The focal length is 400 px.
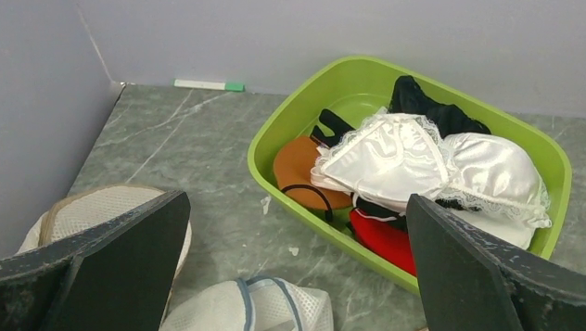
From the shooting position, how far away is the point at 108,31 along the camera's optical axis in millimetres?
632

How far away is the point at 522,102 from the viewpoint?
61.6cm

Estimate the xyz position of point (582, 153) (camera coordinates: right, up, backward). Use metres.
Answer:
(0.434, 0.018, -0.572)

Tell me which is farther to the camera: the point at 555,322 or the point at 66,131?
the point at 66,131

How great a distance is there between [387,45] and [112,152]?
0.438 m

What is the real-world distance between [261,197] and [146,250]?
440mm

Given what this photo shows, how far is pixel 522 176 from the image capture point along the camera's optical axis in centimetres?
44.9

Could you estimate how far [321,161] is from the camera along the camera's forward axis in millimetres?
510

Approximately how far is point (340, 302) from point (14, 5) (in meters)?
0.527

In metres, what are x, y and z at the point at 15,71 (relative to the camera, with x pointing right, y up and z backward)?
(-0.340, 0.115, -0.501)

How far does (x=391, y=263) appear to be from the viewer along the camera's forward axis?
1.393ft

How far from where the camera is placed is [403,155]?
48.6 centimetres

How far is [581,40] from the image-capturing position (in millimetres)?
517

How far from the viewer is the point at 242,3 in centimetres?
55.9

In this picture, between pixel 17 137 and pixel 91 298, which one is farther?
pixel 17 137

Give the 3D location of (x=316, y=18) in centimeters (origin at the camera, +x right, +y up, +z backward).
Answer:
(3.4, 20.8, -55.8)

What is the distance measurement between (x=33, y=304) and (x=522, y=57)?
63.8cm

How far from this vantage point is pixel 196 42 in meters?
0.623

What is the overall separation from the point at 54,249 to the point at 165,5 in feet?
1.851

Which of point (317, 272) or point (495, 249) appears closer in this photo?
point (495, 249)

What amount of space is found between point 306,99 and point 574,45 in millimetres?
380

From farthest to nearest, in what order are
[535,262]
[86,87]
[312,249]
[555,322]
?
[86,87] → [312,249] → [535,262] → [555,322]

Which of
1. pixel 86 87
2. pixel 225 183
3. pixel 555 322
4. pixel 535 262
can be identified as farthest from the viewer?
pixel 86 87
